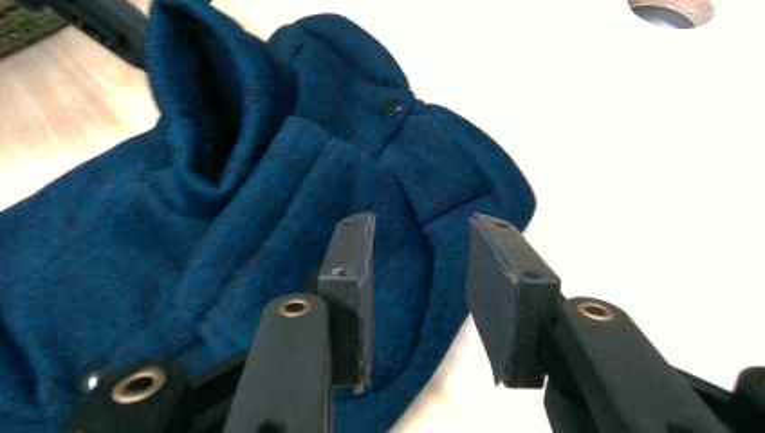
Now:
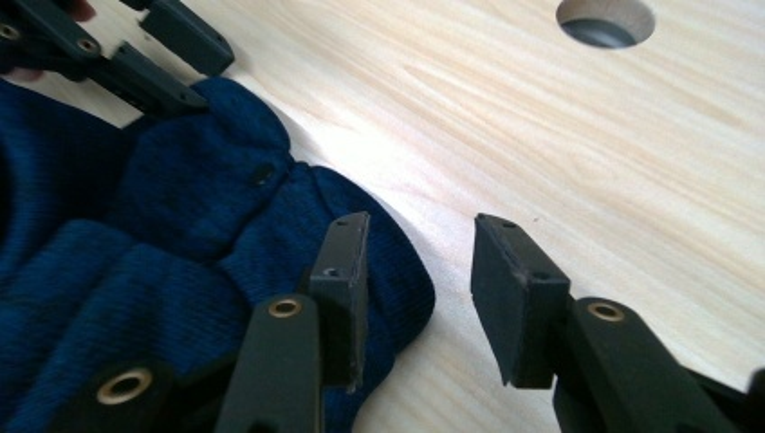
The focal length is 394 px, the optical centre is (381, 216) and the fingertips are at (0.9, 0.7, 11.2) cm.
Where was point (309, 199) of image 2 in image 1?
[435, 127]
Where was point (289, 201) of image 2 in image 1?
[418, 127]
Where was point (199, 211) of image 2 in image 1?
[348, 133]
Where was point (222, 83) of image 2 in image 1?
[343, 25]
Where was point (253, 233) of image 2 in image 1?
[394, 153]
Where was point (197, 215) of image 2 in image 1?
[348, 135]
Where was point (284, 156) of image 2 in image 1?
[408, 93]
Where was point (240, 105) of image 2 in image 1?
[366, 46]
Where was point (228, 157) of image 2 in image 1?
[357, 91]
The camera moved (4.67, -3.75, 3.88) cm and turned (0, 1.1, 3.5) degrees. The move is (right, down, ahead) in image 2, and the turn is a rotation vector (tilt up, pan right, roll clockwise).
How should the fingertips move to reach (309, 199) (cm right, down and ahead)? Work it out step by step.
Same point in image 1: (435, 127)
Lens distortion: small
Without the rotation = (435, 127) rotated by (0, -1.1, -3.5) degrees = (422, 124)
Parallax in x = 422 - 309 = 113 px
Pixels from centre = 422 - 381 = 41 px
Depth = (focal length × move right - pixels from centre × move ahead) / parallax = (394 × 4.67 - 41 × 3.88) / 113 = (1839.98 - 159.08) / 113 = 1680.9 / 113 = 14.9 cm
Right of the camera = (x - centre x) × depth / focal length = (309 - 381) × 14.9 / 394 = -2.7 cm
Down from the camera = (y - centre y) × depth / focal length = (199 - 216) × 14.9 / 394 = -0.6 cm
Offset = (right, down, depth) - fingertips = (-2.7, -0.6, 14.9) - (0.9, 0.7, 11.2) = (-3.6, -1.3, 3.7) cm
If I closed now, would that point be between the fingertips? no
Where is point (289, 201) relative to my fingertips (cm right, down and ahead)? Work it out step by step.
Same point in image 1: (418, 127)
Lens distortion: small
Without the rotation = (418, 127) rotated by (0, -1.1, -3.5) degrees = (405, 125)
Parallax in x = 405 - 289 = 116 px
Pixels from centre = 405 - 381 = 24 px
Depth = (focal length × move right - pixels from centre × move ahead) / parallax = (394 × 4.67 - 24 × 3.88) / 116 = (1839.98 - 93.12) / 116 = 1746.86 / 116 = 15.1 cm
Right of the camera = (x - centre x) × depth / focal length = (289 - 381) × 15.1 / 394 = -3.5 cm
Down from the camera = (y - centre y) × depth / focal length = (201 - 216) × 15.1 / 394 = -0.6 cm
Offset = (right, down, depth) - fingertips = (-3.5, -0.6, 15.1) - (0.9, 0.7, 11.2) = (-4.4, -1.3, 3.9) cm
If I closed now, would that point be between the fingertips? no
